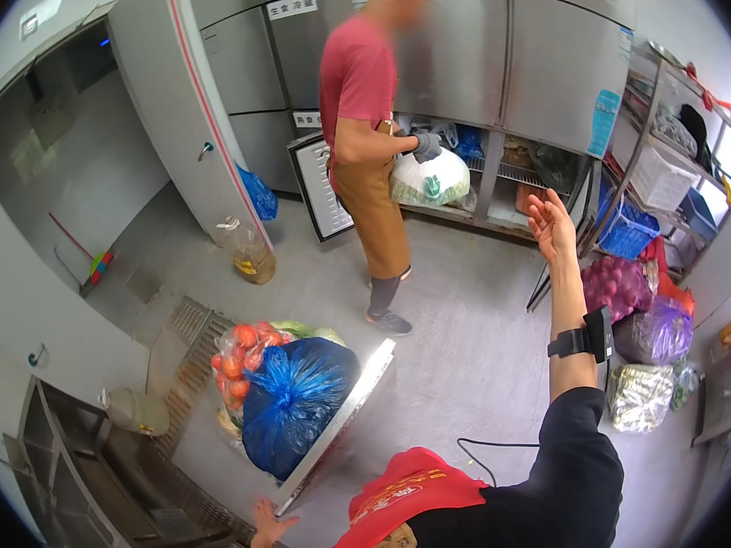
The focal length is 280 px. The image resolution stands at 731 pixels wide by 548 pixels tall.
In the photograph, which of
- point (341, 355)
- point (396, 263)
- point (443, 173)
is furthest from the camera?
point (396, 263)

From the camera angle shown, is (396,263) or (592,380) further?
(396,263)

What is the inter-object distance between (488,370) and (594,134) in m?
1.384

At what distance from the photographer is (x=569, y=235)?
356 mm

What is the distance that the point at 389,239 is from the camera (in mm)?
1027

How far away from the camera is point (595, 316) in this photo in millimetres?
285

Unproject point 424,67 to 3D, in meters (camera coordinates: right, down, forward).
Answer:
(0.418, -1.422, 1.533)

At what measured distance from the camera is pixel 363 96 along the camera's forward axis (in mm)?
577

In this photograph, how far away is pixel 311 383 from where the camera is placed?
2.365 feet

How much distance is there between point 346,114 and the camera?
1.998 feet

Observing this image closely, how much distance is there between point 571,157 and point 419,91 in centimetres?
107.7

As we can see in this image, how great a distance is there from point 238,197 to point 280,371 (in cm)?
116.9

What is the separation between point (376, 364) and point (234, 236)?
1.241 meters

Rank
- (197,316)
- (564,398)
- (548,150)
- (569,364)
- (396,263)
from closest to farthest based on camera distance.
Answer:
(564,398) < (569,364) < (396,263) < (548,150) < (197,316)

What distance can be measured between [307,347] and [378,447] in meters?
0.805

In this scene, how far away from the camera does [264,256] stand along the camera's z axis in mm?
1704

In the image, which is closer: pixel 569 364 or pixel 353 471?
pixel 569 364

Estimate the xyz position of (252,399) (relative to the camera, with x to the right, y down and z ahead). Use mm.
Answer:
(-322, 365, 706)

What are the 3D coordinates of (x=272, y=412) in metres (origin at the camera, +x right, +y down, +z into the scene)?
(-0.248, 0.377, 0.661)

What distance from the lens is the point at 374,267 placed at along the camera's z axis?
1.163 m

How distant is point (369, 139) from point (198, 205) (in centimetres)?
163.5

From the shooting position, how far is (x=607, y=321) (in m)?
0.265

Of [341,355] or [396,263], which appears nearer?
[341,355]
